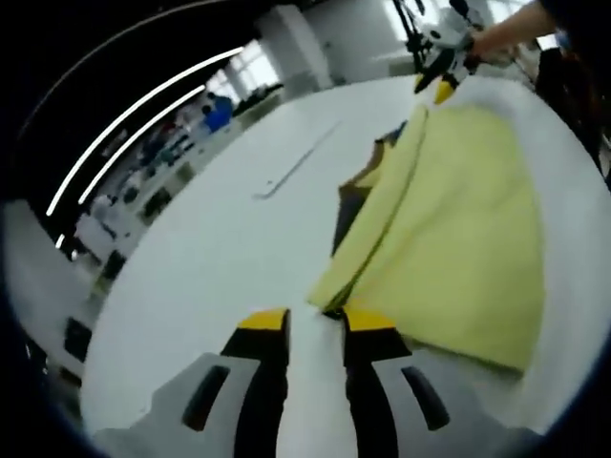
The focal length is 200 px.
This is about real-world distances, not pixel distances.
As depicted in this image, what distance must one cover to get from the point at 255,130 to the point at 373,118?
0.599 metres

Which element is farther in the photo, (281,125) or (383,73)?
(383,73)

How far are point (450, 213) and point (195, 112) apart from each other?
250.52 inches

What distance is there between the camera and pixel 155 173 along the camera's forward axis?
4054 millimetres

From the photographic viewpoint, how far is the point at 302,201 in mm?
262

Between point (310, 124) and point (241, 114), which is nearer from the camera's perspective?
point (310, 124)

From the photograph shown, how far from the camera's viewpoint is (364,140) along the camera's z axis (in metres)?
0.309

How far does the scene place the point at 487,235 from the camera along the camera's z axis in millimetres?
120

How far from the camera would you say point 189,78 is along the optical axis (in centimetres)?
364.9

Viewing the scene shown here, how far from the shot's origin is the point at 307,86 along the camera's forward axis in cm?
222.1

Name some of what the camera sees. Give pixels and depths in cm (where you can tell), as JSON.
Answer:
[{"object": "white table", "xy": [211, 259], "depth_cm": 26.7}, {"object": "folded yellow garment", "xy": [457, 219], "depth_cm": 13.9}, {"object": "stand", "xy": [411, 30]}]

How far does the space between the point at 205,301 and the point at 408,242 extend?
23.2 cm

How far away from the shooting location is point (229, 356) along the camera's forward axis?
6.3 cm

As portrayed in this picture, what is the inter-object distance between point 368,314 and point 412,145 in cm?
22.8

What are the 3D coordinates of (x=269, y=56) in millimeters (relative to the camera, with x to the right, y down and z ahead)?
(-951, -3624, 3209)

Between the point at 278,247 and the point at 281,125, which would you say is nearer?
the point at 278,247

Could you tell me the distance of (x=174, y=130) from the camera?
416.1 cm

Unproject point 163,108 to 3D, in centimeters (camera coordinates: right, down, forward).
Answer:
(-412.2, -318.4, 373.9)
